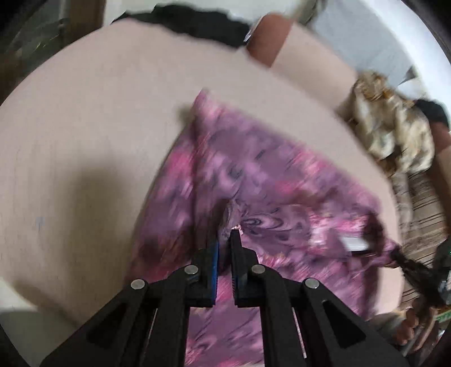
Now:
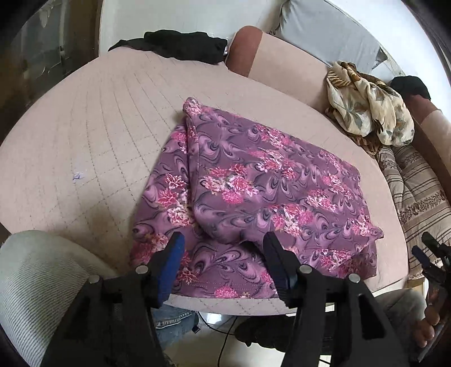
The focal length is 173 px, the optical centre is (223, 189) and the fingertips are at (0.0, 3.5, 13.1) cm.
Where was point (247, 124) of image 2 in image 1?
[278, 139]
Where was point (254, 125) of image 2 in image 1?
[286, 142]
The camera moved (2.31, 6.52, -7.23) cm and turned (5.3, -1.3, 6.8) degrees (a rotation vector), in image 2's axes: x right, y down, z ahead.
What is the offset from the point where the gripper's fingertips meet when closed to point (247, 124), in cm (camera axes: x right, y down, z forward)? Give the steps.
Match in image 1: (278, 139)
Lens distortion: small
Without the rotation = (278, 139) rotated by (-5.3, 1.3, -6.8) degrees = (276, 149)
Shift in x = 276 − 247 = 29 px
Pixels from centre = 276 − 223 = 53 px
Depth = (focal length × move right − pixels from centre × move ahead) ÷ shift = (173 × 2.31 − 53 × (-7.23)) ÷ 29 = (399.63 − (-383.19)) ÷ 29 = 782.82 ÷ 29 = 27.0 cm
Right of the camera ≈ 4.0 cm
Down from the camera ≈ -10.8 cm
From the fingertips = (right, down, depth) − fingertips = (4.0, -10.8, 27.0) − (0.0, 3.5, 13.1) = (4.0, -14.3, 13.9) cm
Is that point where the fingertips would close? no
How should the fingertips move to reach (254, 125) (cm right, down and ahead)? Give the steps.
Match in image 1: (286, 142)
Lens distortion: small
Without the rotation = (286, 142) rotated by (-5.3, 1.3, -6.8) degrees = (284, 151)
Shift in x = 284 − 254 = 30 px
Pixels from centre = 284 − 223 = 61 px
Depth = (focal length × move right − pixels from centre × move ahead) ÷ shift = (173 × 2.31 − 61 × (-7.23)) ÷ 30 = (399.63 − (-441.03)) ÷ 30 = 840.66 ÷ 30 = 28.0 cm
Right of the camera ≈ 5.4 cm
Down from the camera ≈ -11.0 cm
From the fingertips = (right, down, depth) − fingertips = (5.4, -11.0, 28.0) − (0.0, 3.5, 13.1) = (5.4, -14.5, 14.9) cm
Is that point where the fingertips would close? no
